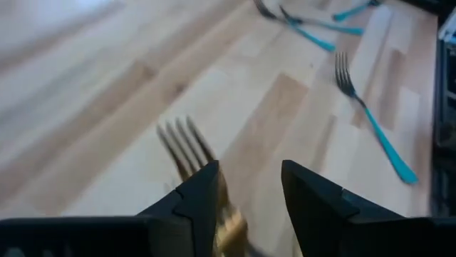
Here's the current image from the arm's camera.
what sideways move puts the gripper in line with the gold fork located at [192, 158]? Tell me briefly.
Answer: 5.2 centimeters to the left, approximately.
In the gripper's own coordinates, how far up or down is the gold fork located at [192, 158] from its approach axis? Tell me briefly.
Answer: Move 5.9 centimeters down.
